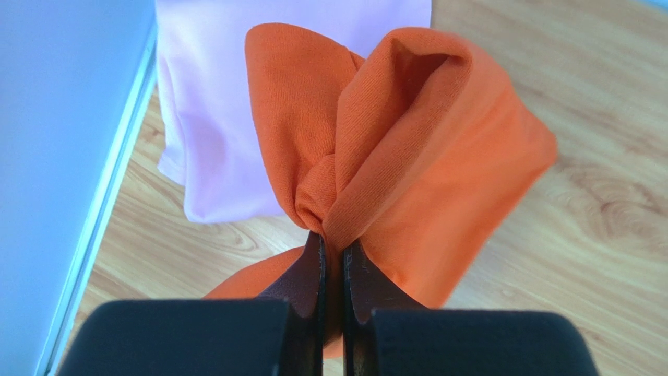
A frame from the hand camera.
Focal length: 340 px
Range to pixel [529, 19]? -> 0.28 m
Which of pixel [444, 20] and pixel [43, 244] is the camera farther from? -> pixel [43, 244]
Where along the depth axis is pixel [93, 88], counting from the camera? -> 0.31 m
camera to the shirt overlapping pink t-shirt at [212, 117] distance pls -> 0.31 m
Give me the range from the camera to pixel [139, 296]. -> 0.37 m
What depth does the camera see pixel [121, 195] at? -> 0.35 m
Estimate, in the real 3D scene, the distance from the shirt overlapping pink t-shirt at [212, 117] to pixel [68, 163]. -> 0.15 m
